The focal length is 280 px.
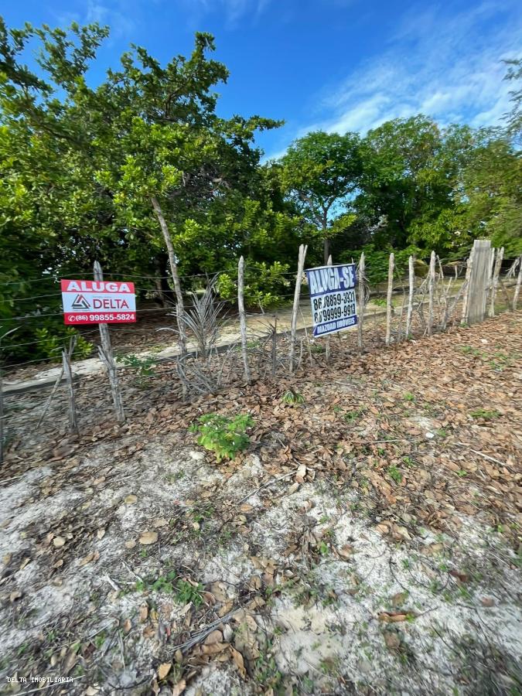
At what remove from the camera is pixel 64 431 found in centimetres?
321

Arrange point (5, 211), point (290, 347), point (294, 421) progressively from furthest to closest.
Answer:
point (5, 211)
point (290, 347)
point (294, 421)

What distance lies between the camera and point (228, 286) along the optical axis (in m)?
7.92

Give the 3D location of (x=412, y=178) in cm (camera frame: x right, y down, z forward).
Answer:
(1000, -1120, 1825)

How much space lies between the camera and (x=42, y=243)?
644 centimetres

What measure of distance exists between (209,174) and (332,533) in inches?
424

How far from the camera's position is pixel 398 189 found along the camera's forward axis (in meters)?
17.5

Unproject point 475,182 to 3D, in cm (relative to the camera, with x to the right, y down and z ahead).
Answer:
(882, -683, 1139)

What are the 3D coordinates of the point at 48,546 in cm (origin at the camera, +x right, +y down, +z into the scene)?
(-148, 138, 193)

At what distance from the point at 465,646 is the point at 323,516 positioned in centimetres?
91

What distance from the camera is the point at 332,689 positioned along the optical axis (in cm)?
124

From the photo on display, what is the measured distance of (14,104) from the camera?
5.21 m

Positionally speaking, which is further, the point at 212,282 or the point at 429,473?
the point at 212,282

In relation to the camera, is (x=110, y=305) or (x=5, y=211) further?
(x=5, y=211)

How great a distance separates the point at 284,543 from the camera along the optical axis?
189 centimetres

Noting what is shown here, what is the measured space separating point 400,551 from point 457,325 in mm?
6397

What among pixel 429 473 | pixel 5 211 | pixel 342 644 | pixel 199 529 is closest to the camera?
pixel 342 644

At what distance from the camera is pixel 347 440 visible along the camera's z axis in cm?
283

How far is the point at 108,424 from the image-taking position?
3.27 meters

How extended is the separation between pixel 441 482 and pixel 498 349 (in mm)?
3953

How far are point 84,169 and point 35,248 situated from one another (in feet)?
7.30

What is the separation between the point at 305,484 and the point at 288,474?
18 centimetres

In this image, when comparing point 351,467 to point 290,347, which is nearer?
point 351,467
